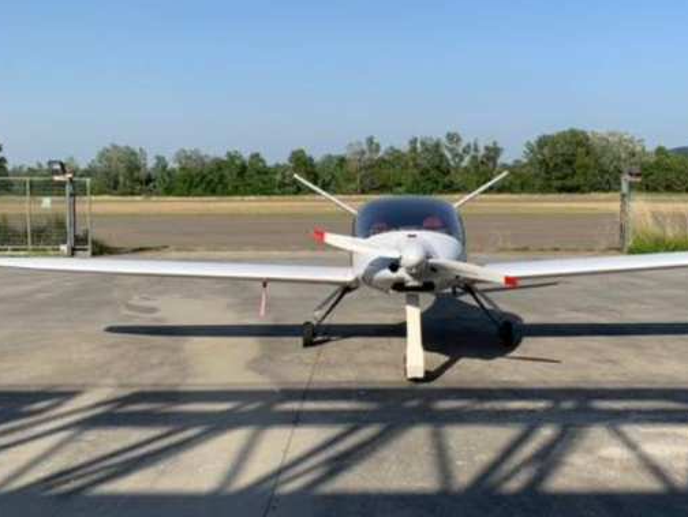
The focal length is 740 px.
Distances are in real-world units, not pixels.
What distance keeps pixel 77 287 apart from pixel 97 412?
9.46 metres

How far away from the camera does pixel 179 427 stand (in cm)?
574

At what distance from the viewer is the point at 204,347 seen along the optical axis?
901 cm

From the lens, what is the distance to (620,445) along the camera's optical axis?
5178 millimetres

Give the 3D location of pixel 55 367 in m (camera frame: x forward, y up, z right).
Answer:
(7.91, -1.13, -3.00)

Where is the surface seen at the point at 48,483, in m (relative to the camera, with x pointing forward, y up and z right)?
(4.66, -1.37, -1.80)

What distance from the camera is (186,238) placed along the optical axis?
29794 millimetres

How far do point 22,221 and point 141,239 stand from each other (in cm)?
617

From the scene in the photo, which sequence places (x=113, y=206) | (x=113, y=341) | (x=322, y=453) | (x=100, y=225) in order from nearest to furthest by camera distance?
(x=322, y=453), (x=113, y=341), (x=100, y=225), (x=113, y=206)

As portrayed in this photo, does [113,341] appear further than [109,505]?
Yes

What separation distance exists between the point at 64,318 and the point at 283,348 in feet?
13.5

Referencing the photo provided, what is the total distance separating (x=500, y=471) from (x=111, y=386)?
3.96 metres

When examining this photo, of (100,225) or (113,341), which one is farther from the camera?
(100,225)

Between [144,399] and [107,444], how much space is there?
1.24 m

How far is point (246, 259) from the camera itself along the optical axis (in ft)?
66.9

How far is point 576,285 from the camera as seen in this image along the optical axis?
590 inches

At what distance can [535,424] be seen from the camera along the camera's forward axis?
5665 millimetres

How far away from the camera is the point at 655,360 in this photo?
7919 mm

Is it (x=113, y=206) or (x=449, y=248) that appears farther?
(x=113, y=206)

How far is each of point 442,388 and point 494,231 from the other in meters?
25.5

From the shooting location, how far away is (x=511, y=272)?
26.0 feet

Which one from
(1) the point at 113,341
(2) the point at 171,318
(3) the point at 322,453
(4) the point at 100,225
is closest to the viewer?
(3) the point at 322,453

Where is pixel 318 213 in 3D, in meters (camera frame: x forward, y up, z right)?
(52.10, 3.17, -1.75)
